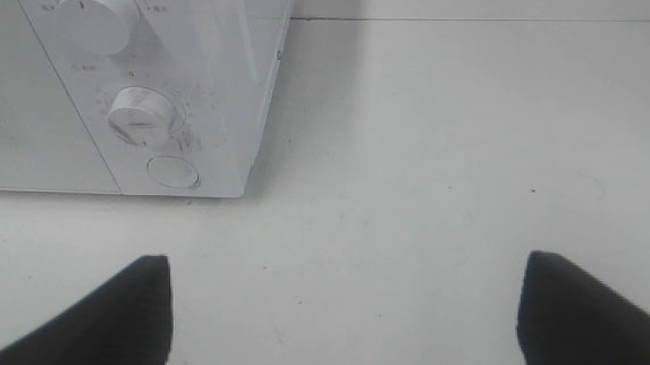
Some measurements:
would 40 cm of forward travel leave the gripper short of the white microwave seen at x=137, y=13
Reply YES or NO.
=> NO.
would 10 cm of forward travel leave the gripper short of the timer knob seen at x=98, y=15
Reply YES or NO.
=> YES.
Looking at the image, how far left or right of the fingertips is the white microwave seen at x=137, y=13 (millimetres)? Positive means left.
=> 105
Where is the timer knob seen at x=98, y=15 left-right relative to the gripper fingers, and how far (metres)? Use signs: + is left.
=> 0.119
